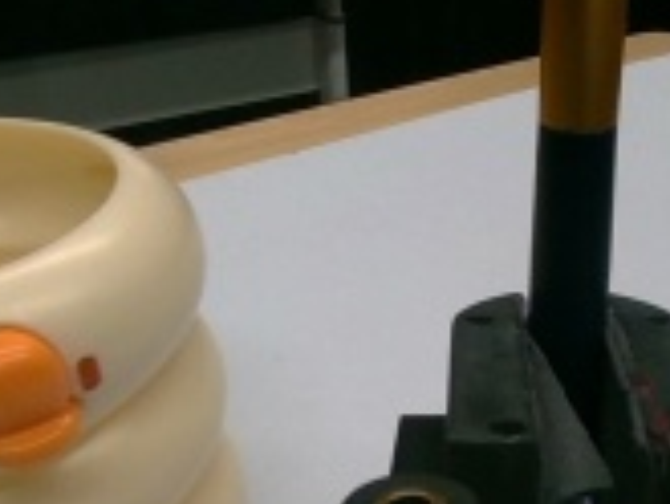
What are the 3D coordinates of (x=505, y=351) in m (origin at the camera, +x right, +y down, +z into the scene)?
(0.018, 0.011, 0.093)

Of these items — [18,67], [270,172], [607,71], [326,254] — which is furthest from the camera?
[18,67]

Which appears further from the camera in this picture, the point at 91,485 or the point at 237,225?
the point at 237,225

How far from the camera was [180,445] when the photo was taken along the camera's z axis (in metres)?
0.177

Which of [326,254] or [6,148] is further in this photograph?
[326,254]

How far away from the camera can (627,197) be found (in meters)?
0.388

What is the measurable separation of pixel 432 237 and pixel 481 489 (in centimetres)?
28.7

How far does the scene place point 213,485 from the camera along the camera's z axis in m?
0.198

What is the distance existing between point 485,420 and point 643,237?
0.299 metres

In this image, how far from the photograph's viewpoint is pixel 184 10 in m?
1.765

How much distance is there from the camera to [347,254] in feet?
1.154

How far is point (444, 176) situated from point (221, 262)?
11.9 cm

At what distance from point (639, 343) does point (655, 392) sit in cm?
1.2

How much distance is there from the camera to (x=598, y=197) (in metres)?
0.092

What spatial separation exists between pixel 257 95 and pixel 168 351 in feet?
5.663

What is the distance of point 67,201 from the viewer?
0.675ft

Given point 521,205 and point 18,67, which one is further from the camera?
point 18,67

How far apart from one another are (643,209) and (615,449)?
12.34 inches

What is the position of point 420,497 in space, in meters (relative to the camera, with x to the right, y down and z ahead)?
(0.007, 0.020, 0.072)

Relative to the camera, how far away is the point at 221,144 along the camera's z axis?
1.673 feet

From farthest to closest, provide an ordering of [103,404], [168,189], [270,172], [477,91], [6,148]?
[477,91] → [270,172] → [6,148] → [168,189] → [103,404]

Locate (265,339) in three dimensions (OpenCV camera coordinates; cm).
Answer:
(-2.2, 3.0, 30.3)

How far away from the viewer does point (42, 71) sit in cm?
165.0
